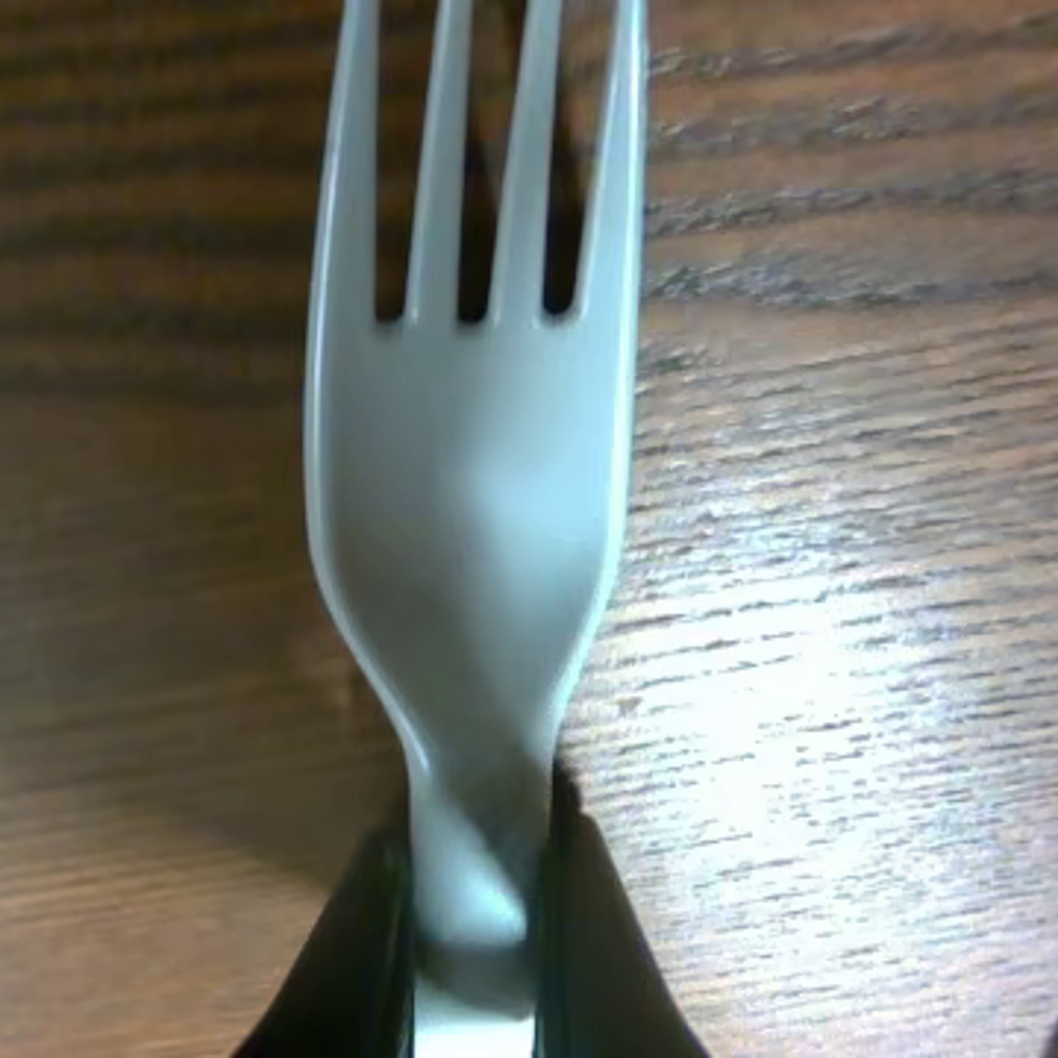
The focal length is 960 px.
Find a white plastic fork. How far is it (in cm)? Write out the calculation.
Position in the image: (465, 412)
Opposite edges: (309, 517), (621, 531)
Size in pixels = √((621 - 309)² + (531 - 517)²) = 312 px
Actual size ≈ 2.6 cm
Depth = focal length × actual size / size in pixels = 960 × 2.6 / 312 = 8.0 cm
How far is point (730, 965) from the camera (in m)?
0.105
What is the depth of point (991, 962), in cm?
10.7
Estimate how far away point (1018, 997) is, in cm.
10.9
